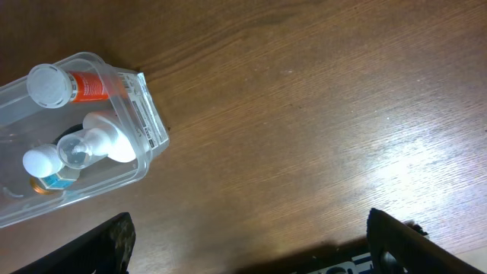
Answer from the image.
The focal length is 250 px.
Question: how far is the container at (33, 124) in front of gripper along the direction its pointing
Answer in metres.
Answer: Around 0.257 m

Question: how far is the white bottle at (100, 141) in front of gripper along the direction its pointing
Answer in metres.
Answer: Around 0.125 m

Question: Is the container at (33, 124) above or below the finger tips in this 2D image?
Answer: Above

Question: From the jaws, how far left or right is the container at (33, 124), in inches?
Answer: Left by 12.0 in

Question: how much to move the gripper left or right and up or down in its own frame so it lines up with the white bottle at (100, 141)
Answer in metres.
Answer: Left by 0.126 m, then down by 0.024 m

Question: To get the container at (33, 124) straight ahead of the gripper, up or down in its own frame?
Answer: Down

